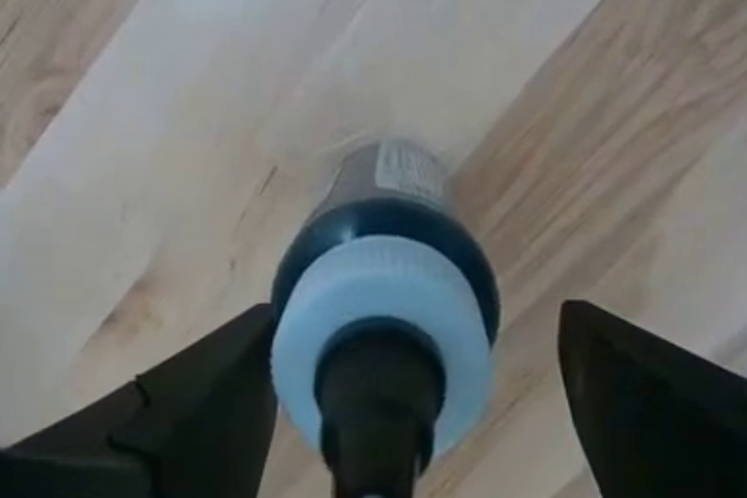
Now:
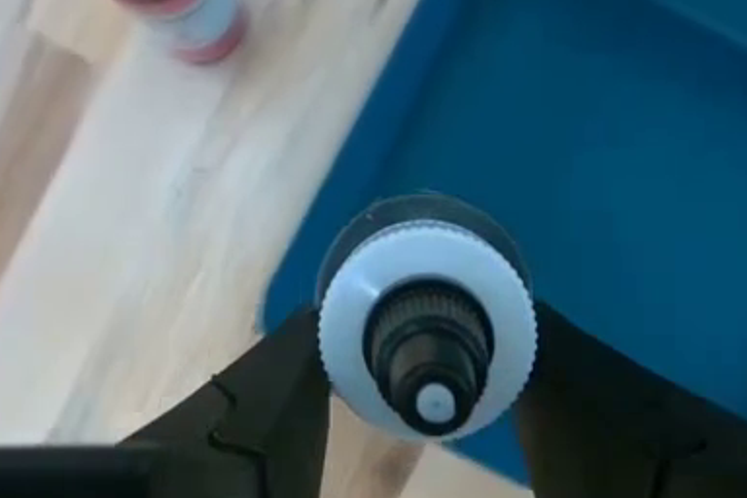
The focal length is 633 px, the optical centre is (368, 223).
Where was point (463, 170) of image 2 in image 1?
out of view
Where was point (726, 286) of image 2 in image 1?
out of view
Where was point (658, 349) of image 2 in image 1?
out of view
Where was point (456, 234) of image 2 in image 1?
moved
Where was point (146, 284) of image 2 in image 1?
out of view
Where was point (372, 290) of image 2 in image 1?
moved
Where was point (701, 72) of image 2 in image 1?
out of view
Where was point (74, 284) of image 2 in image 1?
out of view
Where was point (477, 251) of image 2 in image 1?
moved
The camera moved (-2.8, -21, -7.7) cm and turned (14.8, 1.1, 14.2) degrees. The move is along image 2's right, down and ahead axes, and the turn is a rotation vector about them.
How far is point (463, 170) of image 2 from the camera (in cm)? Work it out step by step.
Match in image 1: out of view, so can't triangulate
Depth by eye ~ 24.2 cm
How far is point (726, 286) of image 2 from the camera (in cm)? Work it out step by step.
Match in image 1: out of view, so can't triangulate
Depth by eye ~ 24.3 cm
